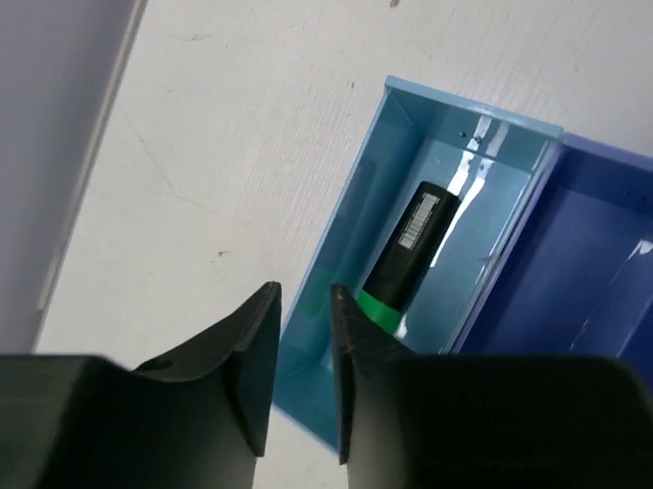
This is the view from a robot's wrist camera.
What lateral offset do the fingertips have to make up to be aligned with the blue tray at 569,287, in centimeters?
Answer: 13.5 cm to the right.
If the end effector travels 2 cm straight along where it's pointed, does it stop short of the blue tray at 569,287?
Answer: Yes.
